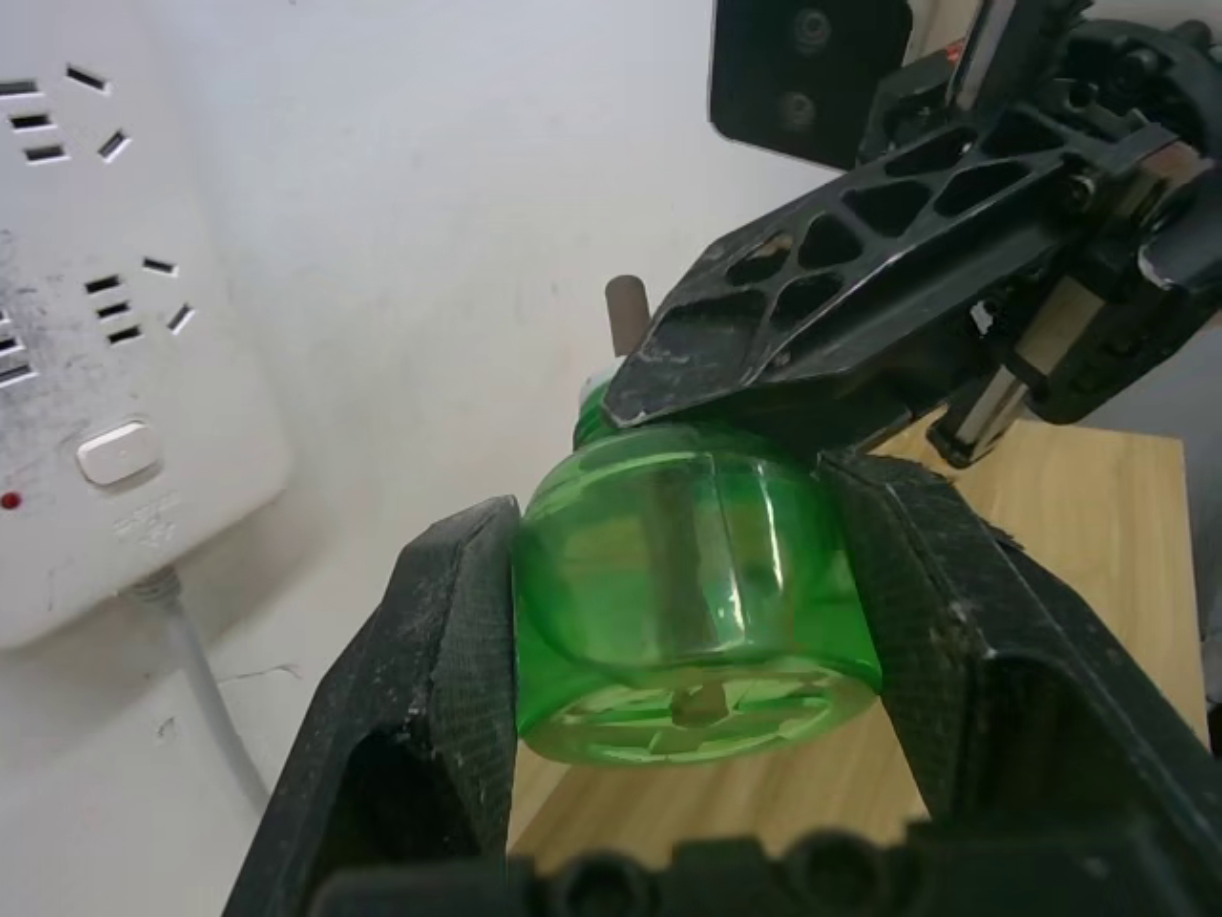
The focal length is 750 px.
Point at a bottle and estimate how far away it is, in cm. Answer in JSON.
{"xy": [688, 621], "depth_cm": 8.5}
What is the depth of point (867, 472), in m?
0.091
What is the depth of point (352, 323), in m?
0.304
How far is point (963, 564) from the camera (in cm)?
6.9
